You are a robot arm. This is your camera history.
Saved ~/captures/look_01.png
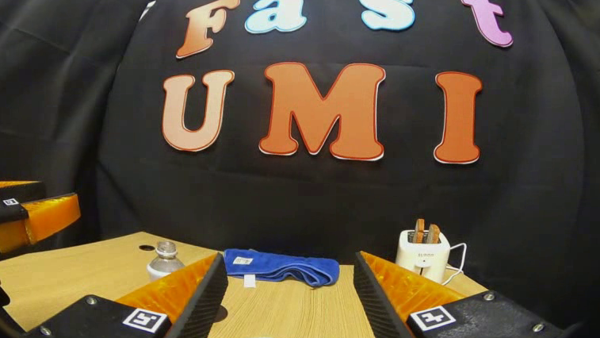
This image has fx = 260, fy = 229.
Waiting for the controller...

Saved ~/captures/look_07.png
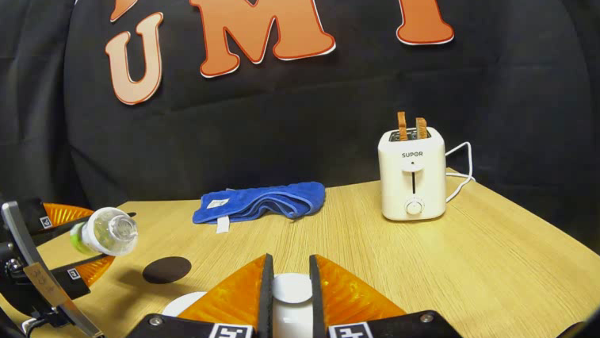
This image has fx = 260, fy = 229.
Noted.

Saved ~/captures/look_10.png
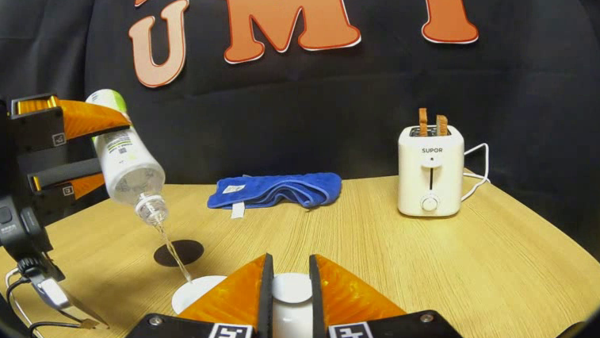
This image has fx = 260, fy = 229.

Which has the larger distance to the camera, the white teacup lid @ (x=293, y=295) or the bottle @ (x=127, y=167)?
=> the bottle
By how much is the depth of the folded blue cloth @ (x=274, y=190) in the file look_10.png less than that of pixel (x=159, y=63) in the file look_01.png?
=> 297 mm
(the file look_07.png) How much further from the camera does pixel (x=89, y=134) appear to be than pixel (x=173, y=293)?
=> 448 mm
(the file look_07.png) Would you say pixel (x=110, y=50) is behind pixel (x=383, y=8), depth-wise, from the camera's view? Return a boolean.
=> true
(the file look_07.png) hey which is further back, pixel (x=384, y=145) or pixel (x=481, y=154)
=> pixel (x=481, y=154)
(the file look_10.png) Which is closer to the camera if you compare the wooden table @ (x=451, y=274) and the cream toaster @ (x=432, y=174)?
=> the wooden table
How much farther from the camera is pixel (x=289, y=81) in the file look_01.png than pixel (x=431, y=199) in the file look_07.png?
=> 362 mm
